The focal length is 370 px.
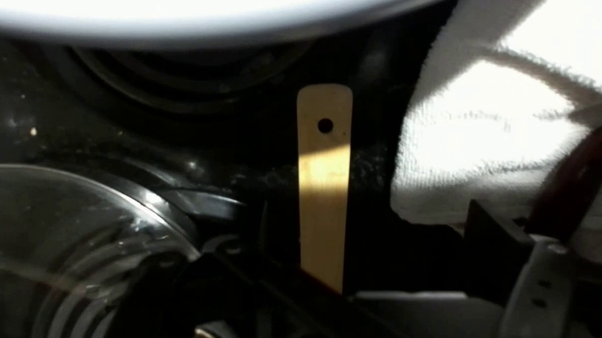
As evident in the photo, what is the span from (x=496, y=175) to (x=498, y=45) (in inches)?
2.23

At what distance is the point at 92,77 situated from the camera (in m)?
0.192

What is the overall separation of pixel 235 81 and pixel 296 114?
0.116 ft

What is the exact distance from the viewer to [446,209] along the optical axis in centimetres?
17.5

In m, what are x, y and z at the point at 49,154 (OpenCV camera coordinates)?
(-0.142, -0.008, 0.207)

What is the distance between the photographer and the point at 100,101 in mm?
196

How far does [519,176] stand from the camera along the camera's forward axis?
158mm

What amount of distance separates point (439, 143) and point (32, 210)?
8.14 inches

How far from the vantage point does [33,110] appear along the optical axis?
20.1 centimetres

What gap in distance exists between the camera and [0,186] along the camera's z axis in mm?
179

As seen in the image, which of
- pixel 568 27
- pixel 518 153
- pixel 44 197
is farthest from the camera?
pixel 44 197

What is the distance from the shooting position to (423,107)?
15.6cm

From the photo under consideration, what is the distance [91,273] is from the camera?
0.679 ft

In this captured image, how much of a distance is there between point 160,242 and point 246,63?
102 millimetres

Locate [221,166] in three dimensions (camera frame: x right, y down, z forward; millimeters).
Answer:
(-44, -1, 203)

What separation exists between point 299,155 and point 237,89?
0.154 ft

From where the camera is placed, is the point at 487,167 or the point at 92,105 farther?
the point at 92,105

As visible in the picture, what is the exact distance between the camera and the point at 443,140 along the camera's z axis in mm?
156

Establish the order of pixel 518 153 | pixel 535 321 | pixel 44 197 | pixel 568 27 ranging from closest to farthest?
pixel 535 321
pixel 568 27
pixel 518 153
pixel 44 197

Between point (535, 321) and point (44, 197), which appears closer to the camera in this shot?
point (535, 321)

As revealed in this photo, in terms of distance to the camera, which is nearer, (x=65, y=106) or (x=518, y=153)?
(x=518, y=153)

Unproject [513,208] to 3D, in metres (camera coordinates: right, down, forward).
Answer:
(0.097, 0.018, 0.170)

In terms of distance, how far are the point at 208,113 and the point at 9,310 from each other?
16.5cm
